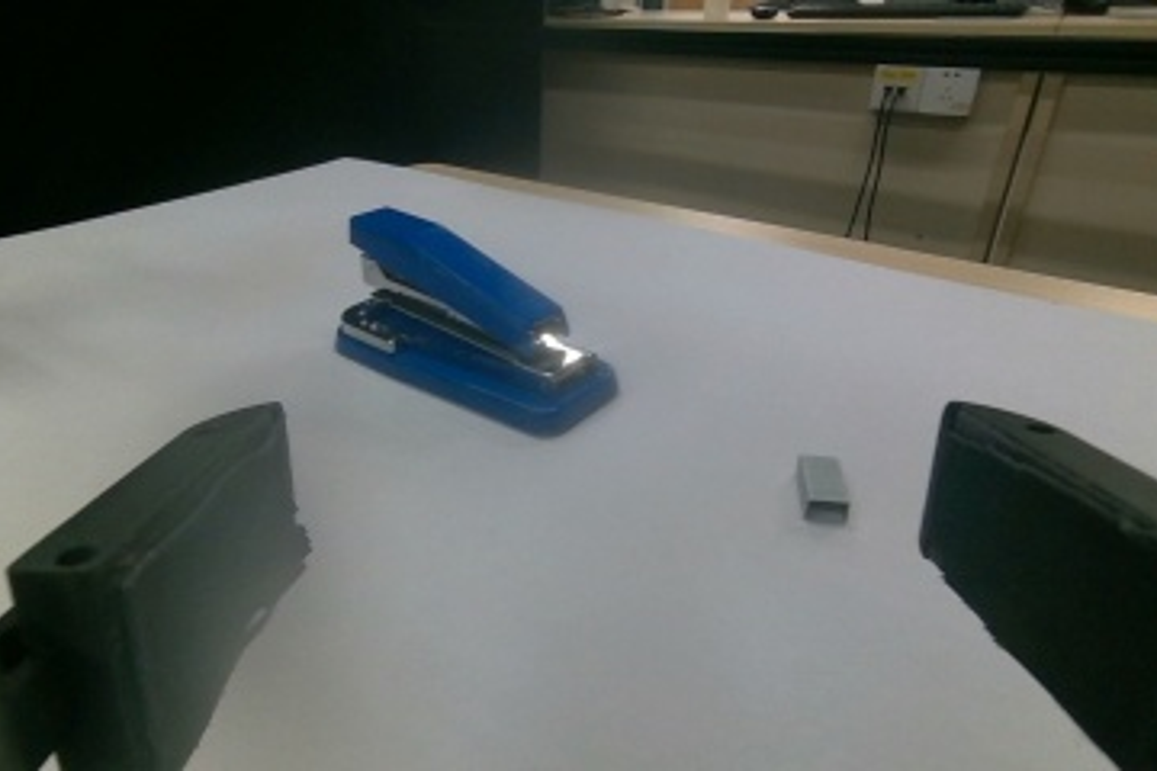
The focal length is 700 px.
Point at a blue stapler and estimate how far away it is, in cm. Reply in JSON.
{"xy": [454, 329], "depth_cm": 29.4}
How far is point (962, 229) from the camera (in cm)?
134.3
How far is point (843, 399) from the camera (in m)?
0.280
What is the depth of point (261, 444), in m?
0.080
